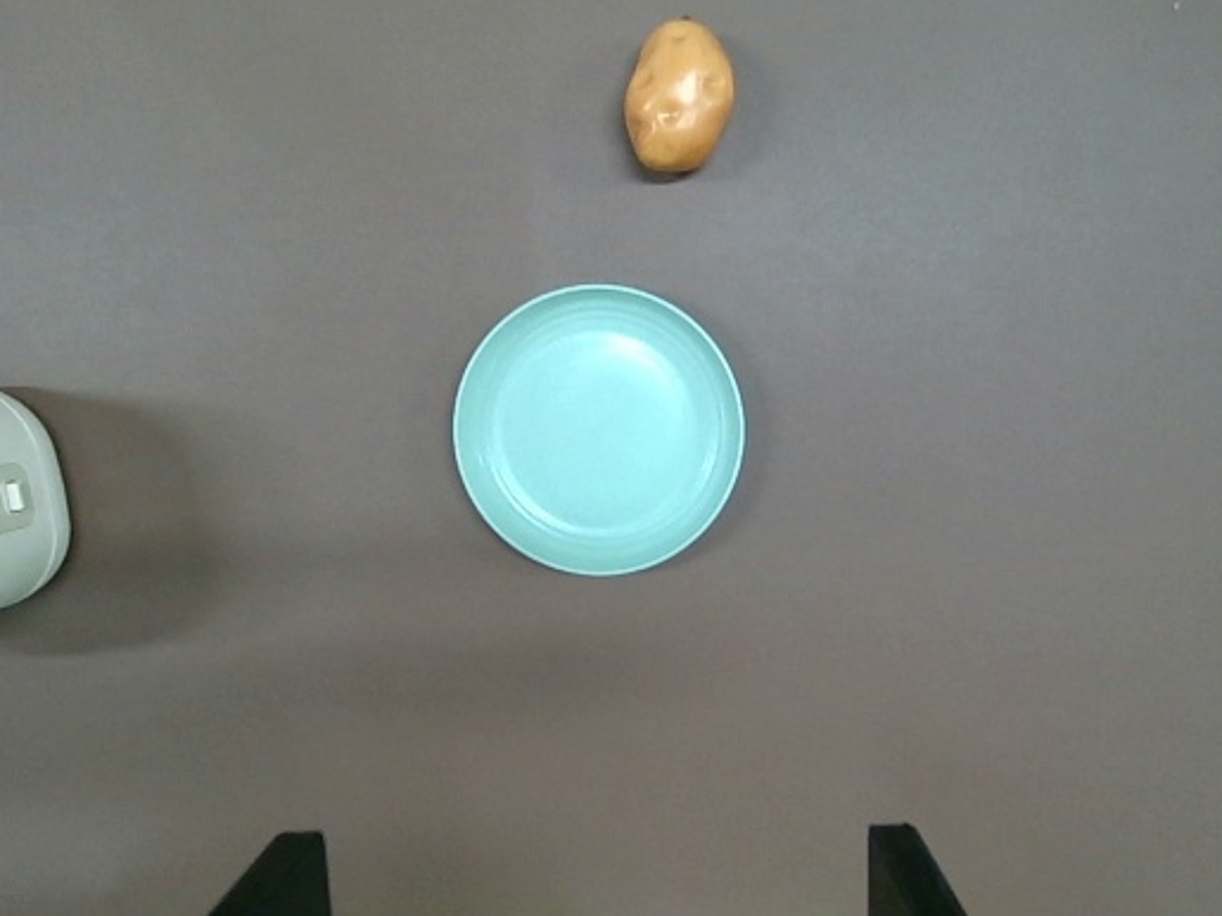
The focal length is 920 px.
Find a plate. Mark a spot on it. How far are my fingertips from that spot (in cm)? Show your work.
Where the fingertips would meet: pixel (608, 819), depth ≈ 15.5 cm
Plate: pixel (599, 414), depth ≈ 63.8 cm
Forward = object depth − fingertip depth = 63.8 − 15.5 = 48.3 cm
Right of the fingertips ≈ -3.7 cm
Down from the fingertips ≈ -11.7 cm
Straight-line distance = √(forward² + right² + down²) = √(48.3² + (-3.7)² + (-11.7)²) = 49.8 cm
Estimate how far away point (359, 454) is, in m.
0.654
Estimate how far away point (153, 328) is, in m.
0.641
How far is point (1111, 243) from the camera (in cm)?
62.5
